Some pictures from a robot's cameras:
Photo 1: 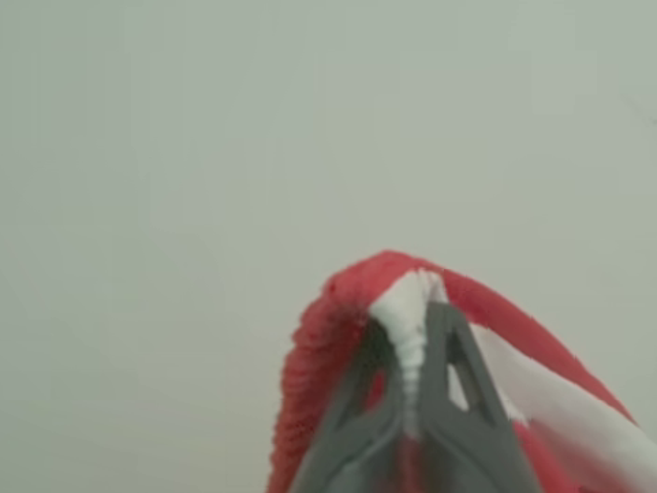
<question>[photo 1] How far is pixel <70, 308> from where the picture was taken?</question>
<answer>28.6 cm</answer>
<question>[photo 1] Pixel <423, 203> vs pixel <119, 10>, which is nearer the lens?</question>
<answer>pixel <119, 10></answer>
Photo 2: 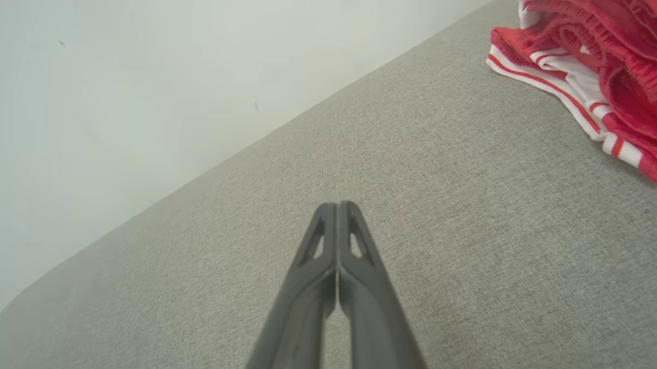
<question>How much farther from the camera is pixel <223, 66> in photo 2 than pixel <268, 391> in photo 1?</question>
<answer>27.0 cm</answer>
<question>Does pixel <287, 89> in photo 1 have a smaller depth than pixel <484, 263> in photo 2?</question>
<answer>no</answer>
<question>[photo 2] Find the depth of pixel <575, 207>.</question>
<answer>16.9 cm</answer>
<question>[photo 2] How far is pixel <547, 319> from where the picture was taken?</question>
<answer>14.2 cm</answer>
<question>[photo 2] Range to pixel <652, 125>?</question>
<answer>16.1 cm</answer>
